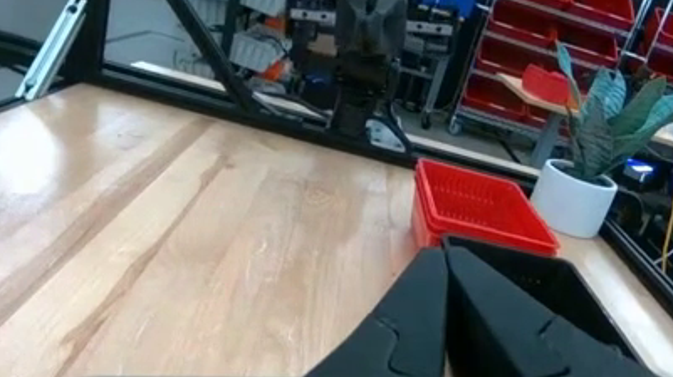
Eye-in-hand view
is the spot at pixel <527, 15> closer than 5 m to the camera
Yes.
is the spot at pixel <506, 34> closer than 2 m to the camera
No.
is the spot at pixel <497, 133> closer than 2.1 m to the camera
No.
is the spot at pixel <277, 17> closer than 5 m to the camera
Yes.
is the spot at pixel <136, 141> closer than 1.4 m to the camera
Yes.
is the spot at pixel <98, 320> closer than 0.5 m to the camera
Yes.
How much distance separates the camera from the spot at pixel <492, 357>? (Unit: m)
The spot at pixel <492, 357> sits about 0.07 m away.
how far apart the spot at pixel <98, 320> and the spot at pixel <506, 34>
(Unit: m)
It comes to 3.87 m.
